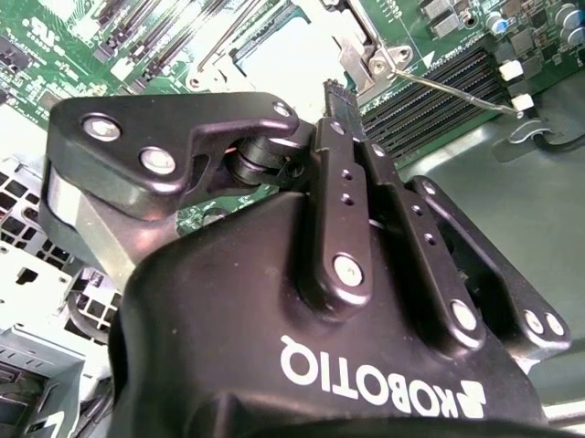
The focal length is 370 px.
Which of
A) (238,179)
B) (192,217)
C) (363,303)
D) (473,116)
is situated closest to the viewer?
(363,303)

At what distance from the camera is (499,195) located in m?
0.178

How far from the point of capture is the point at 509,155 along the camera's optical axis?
18.8 centimetres

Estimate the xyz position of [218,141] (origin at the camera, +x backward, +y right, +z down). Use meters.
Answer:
(-0.091, -0.018, -0.019)

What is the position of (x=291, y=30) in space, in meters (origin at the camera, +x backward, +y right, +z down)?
(-0.167, 0.000, -0.087)

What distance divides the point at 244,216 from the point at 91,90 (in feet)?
0.582

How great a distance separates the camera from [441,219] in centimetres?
10.3

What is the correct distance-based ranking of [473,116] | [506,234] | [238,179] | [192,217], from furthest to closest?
[192,217] → [473,116] → [506,234] → [238,179]

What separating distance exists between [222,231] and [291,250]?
0.043 ft

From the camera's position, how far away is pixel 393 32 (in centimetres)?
17.3

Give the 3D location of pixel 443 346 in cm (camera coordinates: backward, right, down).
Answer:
(-6.4, 2.7, 2.3)

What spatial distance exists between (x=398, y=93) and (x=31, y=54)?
0.193 meters

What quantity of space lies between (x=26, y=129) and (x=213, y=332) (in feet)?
0.821

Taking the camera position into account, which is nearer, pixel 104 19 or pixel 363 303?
pixel 363 303

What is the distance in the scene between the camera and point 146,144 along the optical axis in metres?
0.070

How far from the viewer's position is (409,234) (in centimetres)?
8.1

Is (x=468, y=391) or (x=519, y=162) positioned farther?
(x=519, y=162)

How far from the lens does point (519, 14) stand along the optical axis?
16.5 cm

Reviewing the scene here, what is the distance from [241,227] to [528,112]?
0.191 m

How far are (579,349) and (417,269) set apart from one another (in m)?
0.088

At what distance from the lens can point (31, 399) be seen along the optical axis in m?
0.262

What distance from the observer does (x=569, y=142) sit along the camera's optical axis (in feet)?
0.549

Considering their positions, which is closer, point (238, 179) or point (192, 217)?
point (238, 179)
